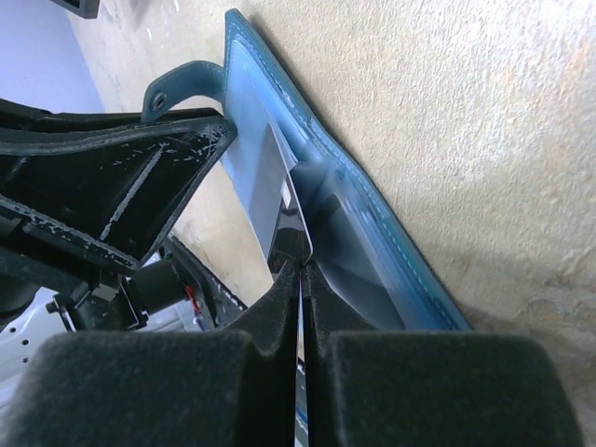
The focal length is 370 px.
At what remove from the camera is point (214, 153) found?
0.587 ft

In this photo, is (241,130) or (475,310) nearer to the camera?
(475,310)

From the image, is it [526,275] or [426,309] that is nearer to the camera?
[526,275]

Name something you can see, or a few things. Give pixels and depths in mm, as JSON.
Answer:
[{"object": "card holder", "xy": [372, 232], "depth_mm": 120}]

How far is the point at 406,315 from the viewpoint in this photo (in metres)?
0.117

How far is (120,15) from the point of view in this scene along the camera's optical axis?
11.89 inches

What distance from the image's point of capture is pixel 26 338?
37.8cm

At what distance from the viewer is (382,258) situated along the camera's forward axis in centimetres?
11.9

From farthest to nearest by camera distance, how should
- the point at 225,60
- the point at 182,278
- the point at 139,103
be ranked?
the point at 182,278, the point at 139,103, the point at 225,60

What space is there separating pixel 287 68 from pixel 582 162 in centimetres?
10.3

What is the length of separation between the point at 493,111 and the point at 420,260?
5.1 centimetres

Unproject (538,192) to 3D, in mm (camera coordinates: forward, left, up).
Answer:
(80, -52, 8)

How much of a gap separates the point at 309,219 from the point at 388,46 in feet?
0.238

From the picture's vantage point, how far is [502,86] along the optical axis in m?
0.077

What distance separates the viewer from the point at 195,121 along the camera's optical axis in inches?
6.58

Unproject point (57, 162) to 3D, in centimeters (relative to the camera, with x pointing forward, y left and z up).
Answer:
(14.6, 10.0, 2.7)

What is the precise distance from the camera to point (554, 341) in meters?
0.090
